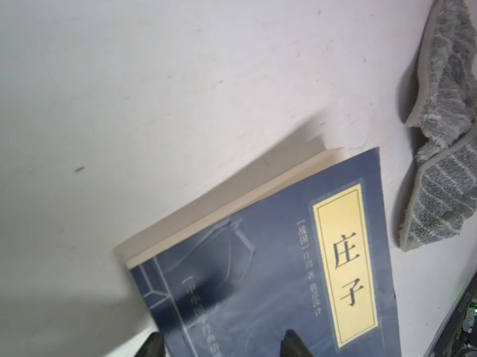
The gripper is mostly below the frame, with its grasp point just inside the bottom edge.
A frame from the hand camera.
distance from fingertips to the book at <281, 262>? -> Approximately 44 millimeters.
how far ahead of the gripper tips is the yellow title label at <338, 212> along its axis -> 47 millimeters or so.
Where is the yellow title label at <338, 212> left-right relative to the gripper fingers, and how far? -> From here, 58 millimeters right.
Vertically, in the tool's frame, how far is it from the tool tip's line to the yellow title label at <338, 212>? -> Move 29 millimeters up.
The grey striped cloth at <447, 191> closer than 160 millimeters to the fingertips? -> no
